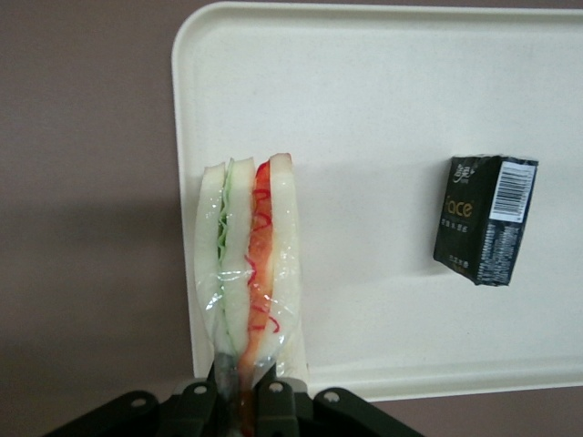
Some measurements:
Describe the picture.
A black gripper is at a clear-wrapped sandwich at the left of a cream tray, with a small black box to the right, on a brownish surface.
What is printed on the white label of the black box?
A barcode of black stripes
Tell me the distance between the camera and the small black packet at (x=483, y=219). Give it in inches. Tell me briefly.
I'd say 8.4in.
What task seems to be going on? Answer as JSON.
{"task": "picking up or placing a wrapped sandwich with a gripper"}
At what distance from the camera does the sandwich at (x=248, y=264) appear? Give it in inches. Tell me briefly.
That's 5.4in.
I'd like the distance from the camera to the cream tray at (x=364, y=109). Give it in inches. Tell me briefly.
I'd estimate 9.3in.
